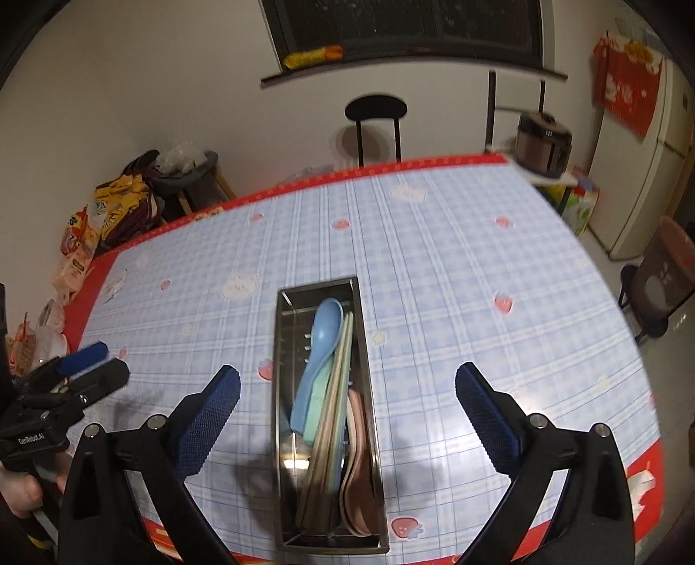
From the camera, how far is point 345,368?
about 10.0 inches

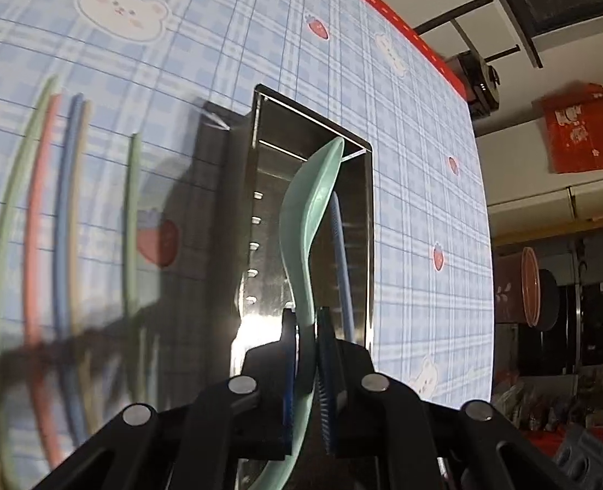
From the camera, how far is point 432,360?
about 12.5 inches

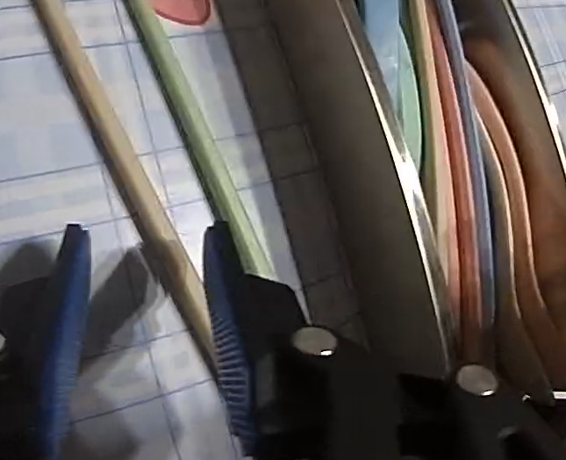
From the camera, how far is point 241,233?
about 6.0 inches

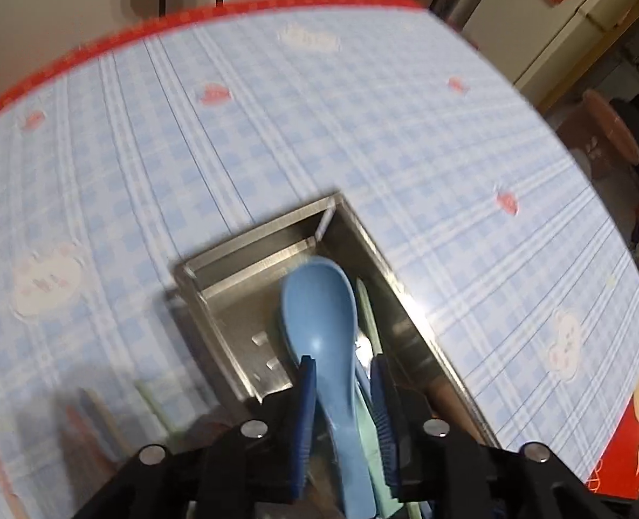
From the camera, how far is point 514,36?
about 44.3 inches

